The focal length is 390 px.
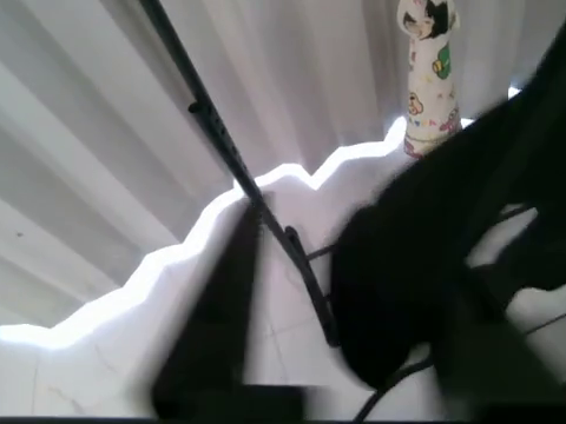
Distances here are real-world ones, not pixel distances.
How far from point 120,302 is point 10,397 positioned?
1.286 feet

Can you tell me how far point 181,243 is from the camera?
1.240 m

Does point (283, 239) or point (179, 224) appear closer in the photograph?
point (283, 239)

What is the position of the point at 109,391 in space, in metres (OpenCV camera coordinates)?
(-0.480, 0.497, 1.074)

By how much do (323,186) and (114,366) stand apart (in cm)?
81.6

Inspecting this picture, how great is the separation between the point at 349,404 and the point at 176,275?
2.057 ft

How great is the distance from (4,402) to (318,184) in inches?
44.13

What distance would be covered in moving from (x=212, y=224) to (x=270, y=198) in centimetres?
20.4

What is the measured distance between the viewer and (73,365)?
44.41 inches

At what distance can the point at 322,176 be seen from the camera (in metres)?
1.266

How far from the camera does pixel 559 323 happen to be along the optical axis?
0.725m

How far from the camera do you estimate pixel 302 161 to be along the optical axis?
4.251ft

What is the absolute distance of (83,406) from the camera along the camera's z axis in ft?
3.500

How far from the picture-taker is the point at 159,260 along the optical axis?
1.235 m

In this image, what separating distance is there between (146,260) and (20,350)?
44.8cm

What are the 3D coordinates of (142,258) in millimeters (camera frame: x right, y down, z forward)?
(-446, 148, 1239)

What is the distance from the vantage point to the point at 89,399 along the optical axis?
1.072 meters

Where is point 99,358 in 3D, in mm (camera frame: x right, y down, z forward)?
(-528, 424, 1125)

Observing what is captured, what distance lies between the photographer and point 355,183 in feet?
4.050

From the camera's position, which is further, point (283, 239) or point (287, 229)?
point (287, 229)
